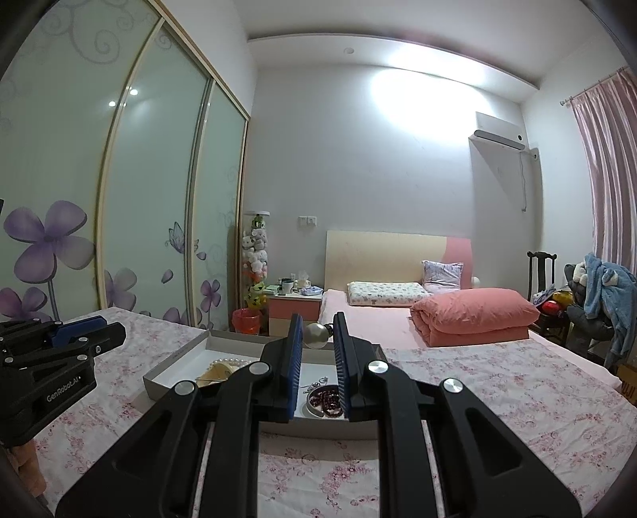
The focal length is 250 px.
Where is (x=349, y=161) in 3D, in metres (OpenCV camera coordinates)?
(0.302, -0.951, 2.265)

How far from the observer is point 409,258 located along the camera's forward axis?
7.181 feet

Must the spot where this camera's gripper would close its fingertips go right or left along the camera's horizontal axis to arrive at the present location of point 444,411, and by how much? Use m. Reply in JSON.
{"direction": "right", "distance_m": 0.037}

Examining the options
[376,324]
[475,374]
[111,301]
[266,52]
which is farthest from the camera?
[266,52]

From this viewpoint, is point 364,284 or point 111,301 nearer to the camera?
point 111,301

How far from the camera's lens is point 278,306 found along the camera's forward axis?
203.4 centimetres

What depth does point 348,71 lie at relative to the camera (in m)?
2.200

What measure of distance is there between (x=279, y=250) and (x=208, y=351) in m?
1.984

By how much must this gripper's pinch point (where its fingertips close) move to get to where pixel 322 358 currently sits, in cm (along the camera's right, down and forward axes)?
(0.6, 13.6, 27.3)

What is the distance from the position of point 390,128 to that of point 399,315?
1845 mm

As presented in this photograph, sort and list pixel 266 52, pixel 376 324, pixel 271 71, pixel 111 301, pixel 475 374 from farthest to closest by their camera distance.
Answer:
1. pixel 271 71
2. pixel 266 52
3. pixel 376 324
4. pixel 111 301
5. pixel 475 374

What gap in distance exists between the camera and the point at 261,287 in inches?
85.81

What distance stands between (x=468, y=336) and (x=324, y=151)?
2042 mm

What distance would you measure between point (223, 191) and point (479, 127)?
8.983 ft

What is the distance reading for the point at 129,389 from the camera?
0.231 metres

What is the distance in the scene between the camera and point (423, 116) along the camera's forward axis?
2.167 metres

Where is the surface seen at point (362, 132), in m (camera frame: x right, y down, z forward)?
(0.442, -1.282, 2.237)

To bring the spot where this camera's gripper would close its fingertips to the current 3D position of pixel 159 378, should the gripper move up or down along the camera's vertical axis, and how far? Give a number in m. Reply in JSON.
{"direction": "down", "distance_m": 0.130}

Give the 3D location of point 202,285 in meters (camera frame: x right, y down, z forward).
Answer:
(-0.877, 0.204, 1.715)

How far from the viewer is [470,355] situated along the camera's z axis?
0.399m

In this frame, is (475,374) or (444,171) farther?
(444,171)

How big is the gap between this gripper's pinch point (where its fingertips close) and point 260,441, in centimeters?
18.6

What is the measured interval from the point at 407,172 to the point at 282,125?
4.480ft

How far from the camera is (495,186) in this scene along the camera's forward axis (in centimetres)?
214.2

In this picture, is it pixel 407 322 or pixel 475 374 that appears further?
pixel 407 322

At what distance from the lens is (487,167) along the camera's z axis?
213.9 centimetres

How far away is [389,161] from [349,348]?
2.460 metres
